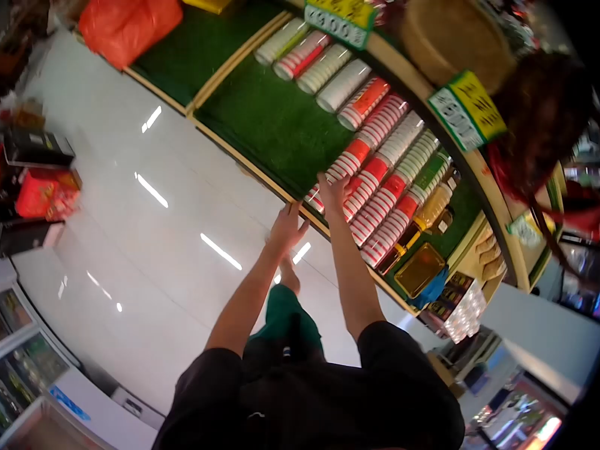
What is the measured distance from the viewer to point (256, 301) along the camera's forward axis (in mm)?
434

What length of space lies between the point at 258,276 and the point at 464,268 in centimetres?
114.0

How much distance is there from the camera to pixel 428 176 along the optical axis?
2.351ft

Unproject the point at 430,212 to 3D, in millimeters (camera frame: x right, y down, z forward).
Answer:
(477, -43, 746)

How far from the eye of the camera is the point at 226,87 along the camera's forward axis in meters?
0.672

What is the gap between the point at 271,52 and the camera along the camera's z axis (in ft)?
1.933

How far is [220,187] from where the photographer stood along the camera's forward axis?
1913 millimetres

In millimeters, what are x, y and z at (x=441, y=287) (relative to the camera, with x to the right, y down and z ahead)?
(603, 256, 816)

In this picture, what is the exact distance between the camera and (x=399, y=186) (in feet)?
2.369

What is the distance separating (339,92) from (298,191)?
358 mm

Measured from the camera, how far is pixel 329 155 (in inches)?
30.04

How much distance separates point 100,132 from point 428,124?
2666 mm

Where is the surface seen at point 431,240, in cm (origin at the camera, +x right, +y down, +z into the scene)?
(54.5, 6.2, 84.4)

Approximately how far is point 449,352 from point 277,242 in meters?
2.537

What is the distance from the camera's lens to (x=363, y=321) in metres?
0.415

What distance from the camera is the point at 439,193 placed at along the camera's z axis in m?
0.734

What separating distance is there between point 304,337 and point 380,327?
31.2cm
